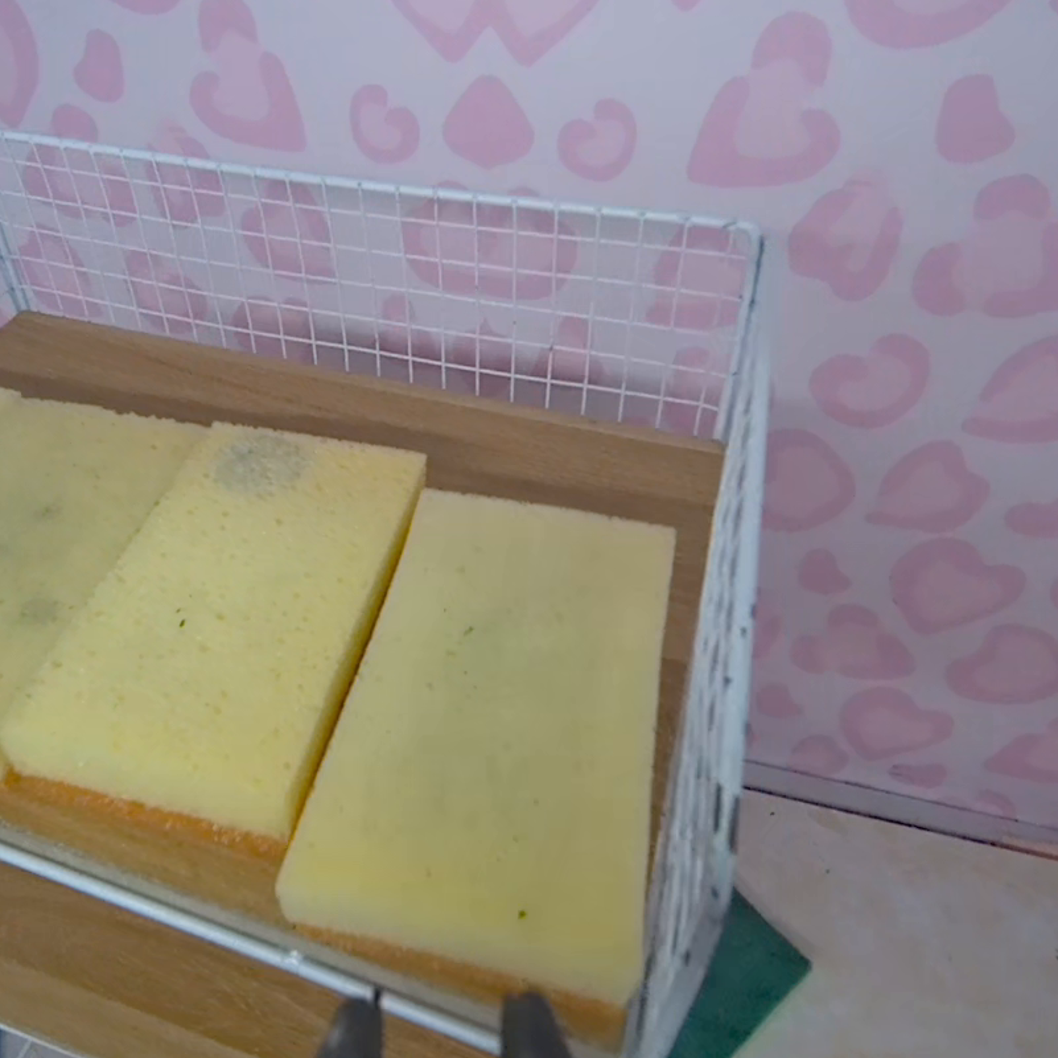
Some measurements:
> Is the green sponge at [756, 966] farther from the camera than the pale yellow sponge at [465, 849], or is it the other way around?
The green sponge
> What is the length of the pale yellow sponge at [465, 849] at its widest or tallest, whichever is longer, in cm? A rough figure will do.
11 cm
> Determine the physical width of the pale yellow sponge at [465, 849]. Use cm. A rough figure will do.
7 cm
